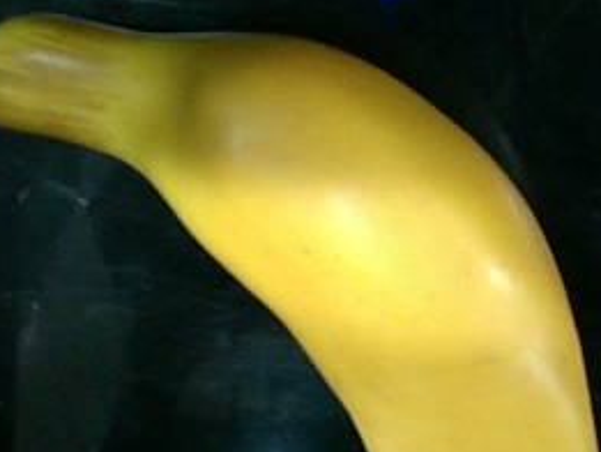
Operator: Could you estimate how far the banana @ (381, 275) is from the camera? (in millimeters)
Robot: 114
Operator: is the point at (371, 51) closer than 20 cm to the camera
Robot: Yes
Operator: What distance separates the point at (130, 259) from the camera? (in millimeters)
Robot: 159
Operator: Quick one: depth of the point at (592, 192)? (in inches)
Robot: 5.6
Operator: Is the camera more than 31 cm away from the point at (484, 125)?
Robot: No
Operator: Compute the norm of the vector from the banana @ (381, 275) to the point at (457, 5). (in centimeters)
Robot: 4.7
